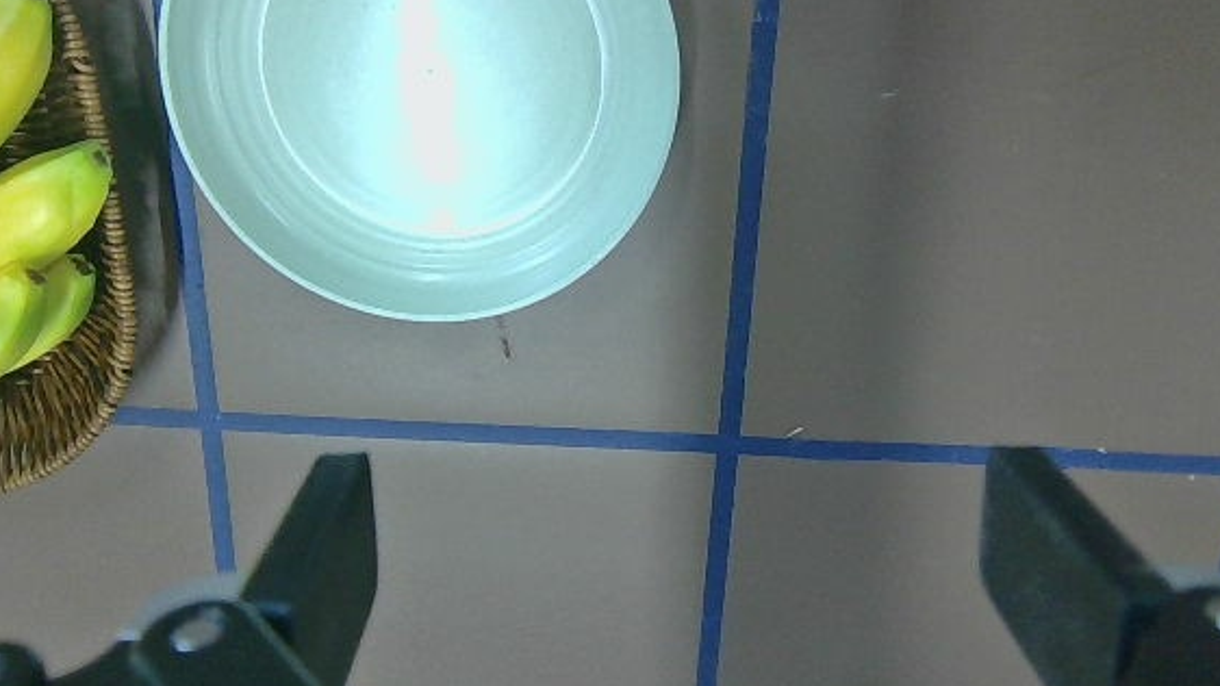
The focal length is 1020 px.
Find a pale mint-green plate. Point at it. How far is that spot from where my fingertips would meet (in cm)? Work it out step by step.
Where the fingertips would meet: at (676, 469), depth ≈ 15.9 cm
Pale mint-green plate: at (420, 40), depth ≈ 39.6 cm
Forward = object depth - fingertip depth = 39.6 - 15.9 = 23.7 cm
Right of the fingertips ≈ -8.3 cm
Down from the fingertips ≈ -11.0 cm
Distance = √(forward² + right² + down²) = √(23.7² + (-8.3)² + (-11.0)²) = 27.4 cm
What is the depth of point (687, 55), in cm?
40.0
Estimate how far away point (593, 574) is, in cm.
48.9
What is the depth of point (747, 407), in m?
0.45
